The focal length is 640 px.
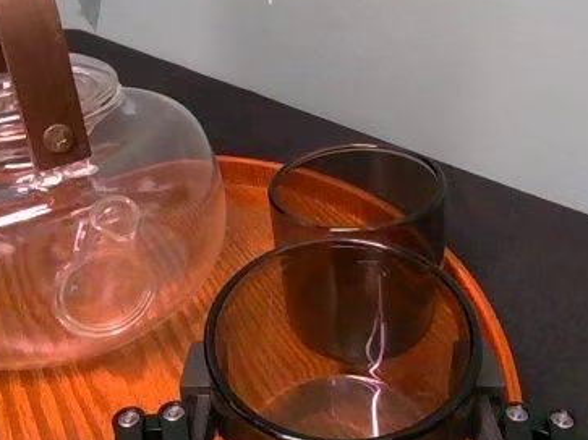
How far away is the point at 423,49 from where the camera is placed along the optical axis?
0.384m

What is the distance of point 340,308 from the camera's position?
202 millimetres

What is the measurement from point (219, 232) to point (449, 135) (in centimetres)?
17.0

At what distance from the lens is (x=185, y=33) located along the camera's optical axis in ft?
1.976

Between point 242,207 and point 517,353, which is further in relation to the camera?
point 242,207

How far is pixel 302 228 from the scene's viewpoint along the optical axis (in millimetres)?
232

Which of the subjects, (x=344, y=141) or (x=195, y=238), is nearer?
(x=195, y=238)

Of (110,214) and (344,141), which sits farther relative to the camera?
(344,141)

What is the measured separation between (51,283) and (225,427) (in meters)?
0.111

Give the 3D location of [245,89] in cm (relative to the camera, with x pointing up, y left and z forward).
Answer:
(11.5, 4.3, 55.9)

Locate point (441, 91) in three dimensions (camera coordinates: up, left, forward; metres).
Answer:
(0.080, -0.091, 0.387)

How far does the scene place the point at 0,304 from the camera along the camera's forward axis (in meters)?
0.243

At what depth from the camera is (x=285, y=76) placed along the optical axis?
505 mm

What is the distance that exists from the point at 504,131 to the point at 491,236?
7.1cm

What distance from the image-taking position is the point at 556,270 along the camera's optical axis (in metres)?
0.298

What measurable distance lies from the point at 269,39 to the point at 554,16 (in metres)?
0.249

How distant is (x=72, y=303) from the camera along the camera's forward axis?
9.66 inches
